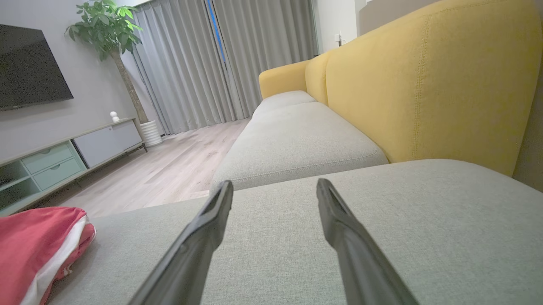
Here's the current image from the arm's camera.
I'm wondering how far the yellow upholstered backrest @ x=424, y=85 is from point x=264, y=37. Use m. about 3.29m
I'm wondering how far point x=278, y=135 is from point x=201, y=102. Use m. about 3.19m
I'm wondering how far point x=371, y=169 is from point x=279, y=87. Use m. about 2.44m
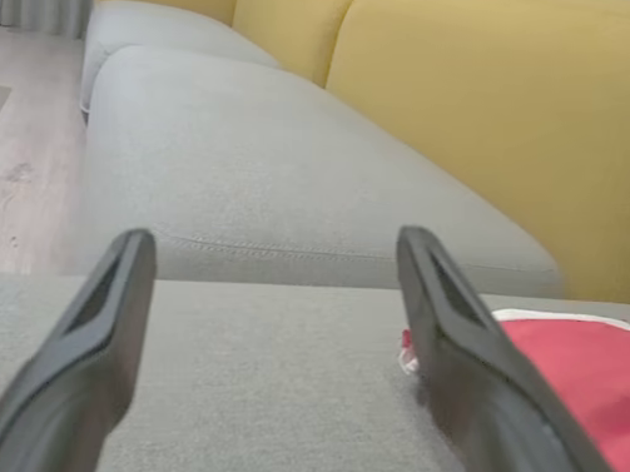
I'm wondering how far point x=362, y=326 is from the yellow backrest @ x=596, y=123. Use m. about 0.57m
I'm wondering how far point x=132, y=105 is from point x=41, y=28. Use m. about 2.70m
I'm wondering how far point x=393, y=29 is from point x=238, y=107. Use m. about 0.56m
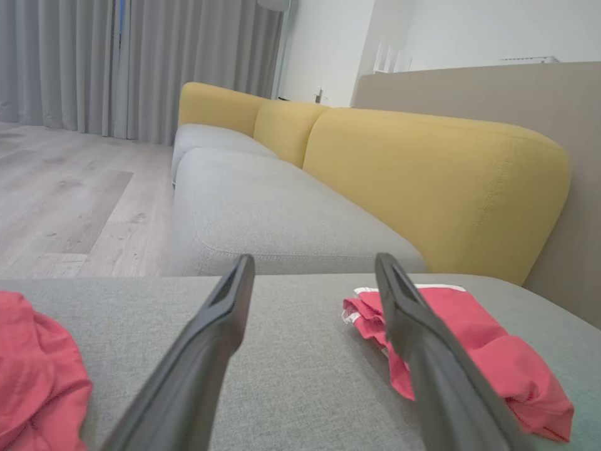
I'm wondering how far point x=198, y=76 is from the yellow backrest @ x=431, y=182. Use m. about 3.05m
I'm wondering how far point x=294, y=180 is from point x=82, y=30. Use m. about 2.94m
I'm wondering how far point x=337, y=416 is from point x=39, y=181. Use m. about 1.95m
